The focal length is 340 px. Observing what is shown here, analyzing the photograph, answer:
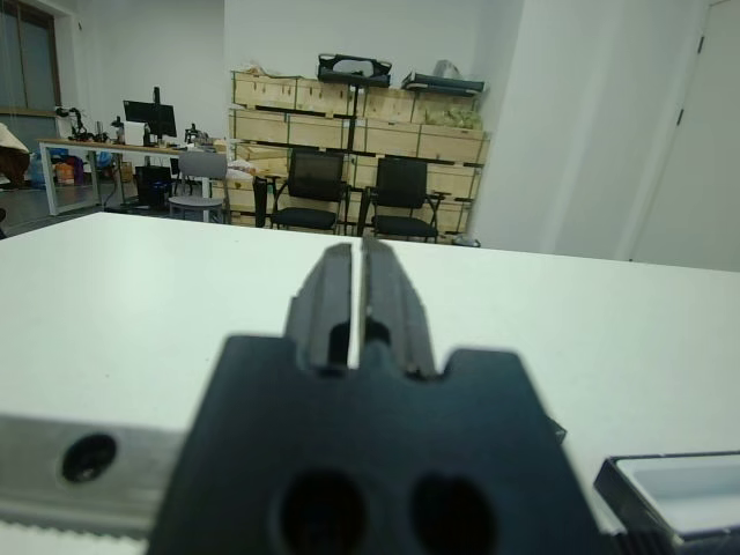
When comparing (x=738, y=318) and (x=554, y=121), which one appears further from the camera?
(x=554, y=121)

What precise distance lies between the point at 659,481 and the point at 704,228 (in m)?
2.420

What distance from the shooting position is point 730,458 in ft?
0.626

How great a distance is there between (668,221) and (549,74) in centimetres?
118.5

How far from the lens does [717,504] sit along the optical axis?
185 millimetres

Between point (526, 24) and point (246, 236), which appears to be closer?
point (246, 236)

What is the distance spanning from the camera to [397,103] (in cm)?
264.5

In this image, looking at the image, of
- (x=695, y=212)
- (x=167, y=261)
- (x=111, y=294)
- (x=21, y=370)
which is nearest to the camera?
(x=21, y=370)

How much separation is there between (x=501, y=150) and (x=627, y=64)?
85.3 cm

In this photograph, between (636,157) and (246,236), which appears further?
(636,157)

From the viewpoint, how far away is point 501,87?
92.86 inches

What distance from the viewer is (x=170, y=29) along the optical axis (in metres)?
3.356

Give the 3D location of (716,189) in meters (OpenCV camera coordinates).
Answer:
(1.940, -0.485, 1.750)

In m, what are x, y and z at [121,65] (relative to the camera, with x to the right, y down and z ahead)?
(-2.397, -2.226, 3.479)

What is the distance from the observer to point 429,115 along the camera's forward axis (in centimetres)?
267.7

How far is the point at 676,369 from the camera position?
1.083ft

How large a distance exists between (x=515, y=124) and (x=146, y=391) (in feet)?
8.943

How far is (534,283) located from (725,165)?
2.135 metres

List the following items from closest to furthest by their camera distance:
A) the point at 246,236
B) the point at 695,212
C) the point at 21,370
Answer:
the point at 21,370 → the point at 246,236 → the point at 695,212

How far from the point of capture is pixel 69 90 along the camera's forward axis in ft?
11.726

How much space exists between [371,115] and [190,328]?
271.8 centimetres

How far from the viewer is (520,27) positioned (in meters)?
2.152

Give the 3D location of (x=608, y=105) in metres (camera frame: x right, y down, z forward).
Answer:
(1.644, -1.120, 2.161)
